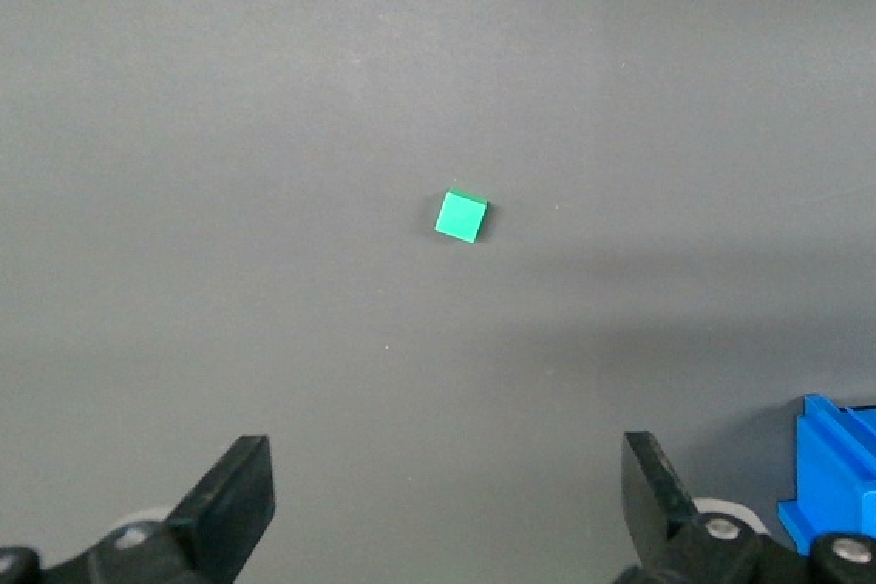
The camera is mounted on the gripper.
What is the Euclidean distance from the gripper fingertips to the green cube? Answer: 392 millimeters
